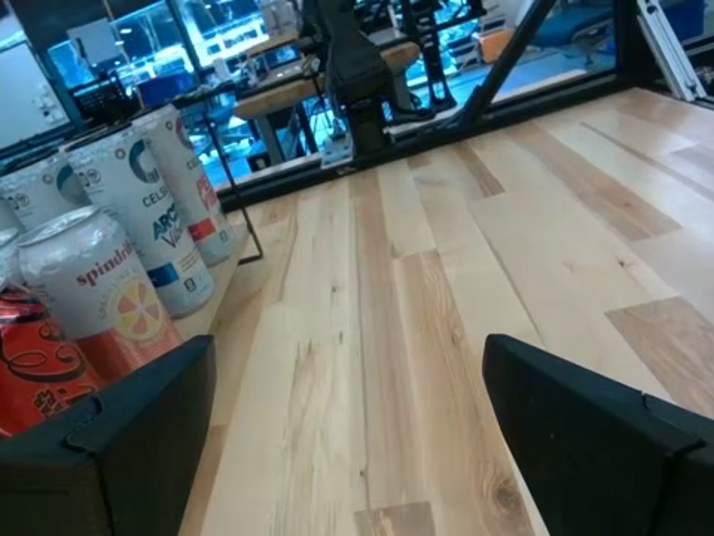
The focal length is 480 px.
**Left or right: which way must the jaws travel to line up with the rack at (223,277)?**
left

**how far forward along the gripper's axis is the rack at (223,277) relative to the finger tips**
around 0.327m

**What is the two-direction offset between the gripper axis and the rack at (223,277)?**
0.087m left, then 0.103m down

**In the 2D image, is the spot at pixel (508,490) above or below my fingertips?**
below

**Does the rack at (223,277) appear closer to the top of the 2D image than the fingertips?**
yes

